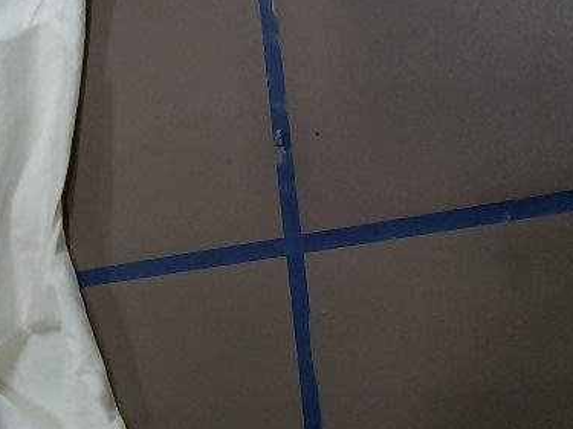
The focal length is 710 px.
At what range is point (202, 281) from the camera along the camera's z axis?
1.300 feet

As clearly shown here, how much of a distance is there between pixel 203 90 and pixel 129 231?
0.093 m

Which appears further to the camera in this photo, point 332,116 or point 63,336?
point 63,336

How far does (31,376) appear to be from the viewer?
1.426 ft

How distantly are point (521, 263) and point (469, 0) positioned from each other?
0.444 ft

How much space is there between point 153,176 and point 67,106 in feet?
0.251

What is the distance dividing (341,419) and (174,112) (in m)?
0.195

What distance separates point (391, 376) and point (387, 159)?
0.110m

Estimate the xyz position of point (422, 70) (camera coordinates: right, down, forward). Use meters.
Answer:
(0.070, -0.074, 0.359)

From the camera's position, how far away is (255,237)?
0.386 m

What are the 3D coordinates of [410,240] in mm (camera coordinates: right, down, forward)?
(62, 13, 353)

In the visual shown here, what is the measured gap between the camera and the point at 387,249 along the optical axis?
35.7 centimetres

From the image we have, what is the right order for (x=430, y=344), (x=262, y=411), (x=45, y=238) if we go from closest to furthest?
(x=430, y=344)
(x=262, y=411)
(x=45, y=238)

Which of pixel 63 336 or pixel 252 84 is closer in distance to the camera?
pixel 252 84

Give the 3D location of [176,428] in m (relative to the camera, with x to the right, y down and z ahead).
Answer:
(-0.060, 0.117, 0.394)

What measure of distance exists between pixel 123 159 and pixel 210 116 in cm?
6.1

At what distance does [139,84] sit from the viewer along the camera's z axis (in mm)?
425

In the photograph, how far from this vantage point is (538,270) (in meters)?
0.329

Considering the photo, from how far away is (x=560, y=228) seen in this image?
12.87 inches

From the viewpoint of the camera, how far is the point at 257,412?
0.376 metres

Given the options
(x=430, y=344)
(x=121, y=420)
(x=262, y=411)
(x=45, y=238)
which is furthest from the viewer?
(x=45, y=238)

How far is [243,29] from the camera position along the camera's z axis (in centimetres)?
40.1
